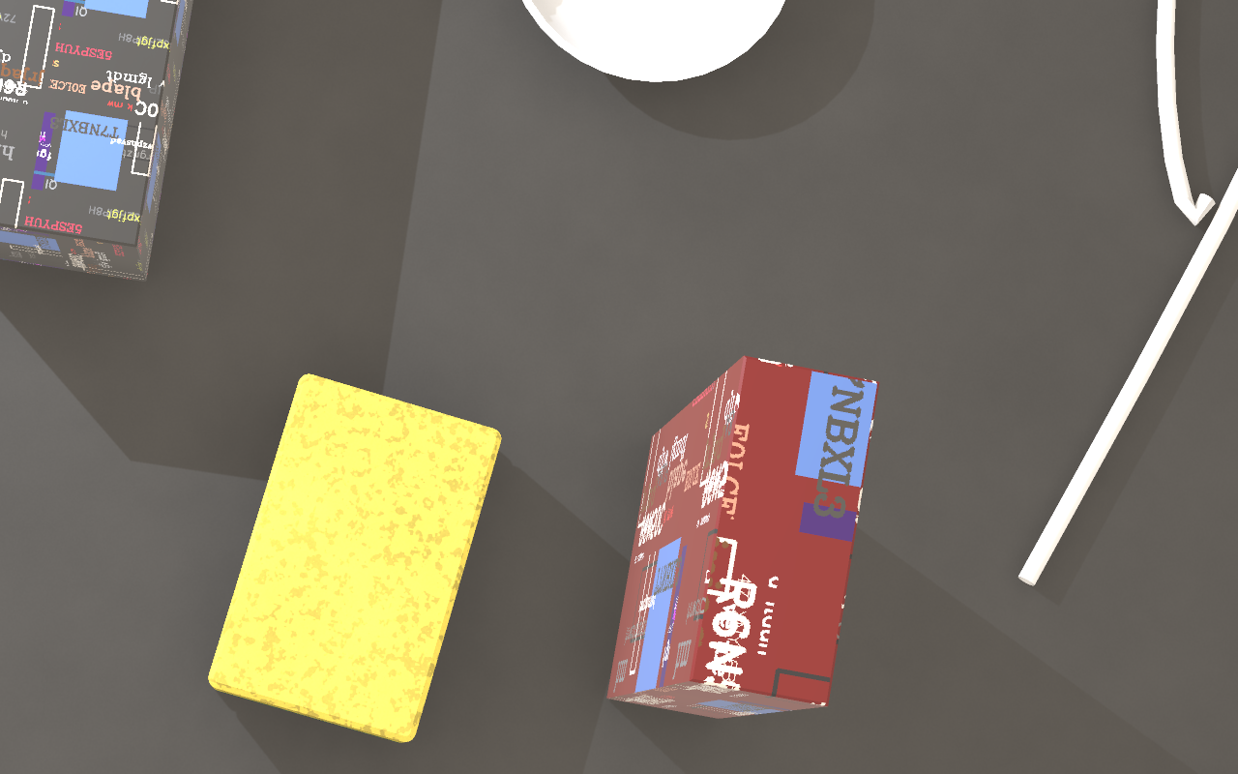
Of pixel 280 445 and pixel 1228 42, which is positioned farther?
pixel 1228 42

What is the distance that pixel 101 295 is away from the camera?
93.2 centimetres

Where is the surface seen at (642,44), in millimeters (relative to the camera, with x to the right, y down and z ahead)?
(9, -125, 964)

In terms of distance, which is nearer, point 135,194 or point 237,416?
point 135,194

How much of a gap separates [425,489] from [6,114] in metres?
0.188

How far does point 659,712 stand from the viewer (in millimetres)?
936

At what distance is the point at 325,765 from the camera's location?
0.918m

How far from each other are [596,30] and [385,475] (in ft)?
0.613

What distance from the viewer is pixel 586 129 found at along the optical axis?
963 millimetres

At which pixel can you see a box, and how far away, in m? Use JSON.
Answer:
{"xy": [746, 544], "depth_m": 0.754}

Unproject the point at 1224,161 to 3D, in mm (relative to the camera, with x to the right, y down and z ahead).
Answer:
(229, -85, 993)

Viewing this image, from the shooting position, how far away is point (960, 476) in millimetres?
963

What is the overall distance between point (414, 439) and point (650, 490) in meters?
0.086

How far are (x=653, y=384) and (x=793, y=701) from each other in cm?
21.8

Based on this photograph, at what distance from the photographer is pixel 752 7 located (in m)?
0.965

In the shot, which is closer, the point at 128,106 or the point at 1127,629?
the point at 128,106

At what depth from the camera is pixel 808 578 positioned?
755 mm

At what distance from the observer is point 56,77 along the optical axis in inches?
34.47
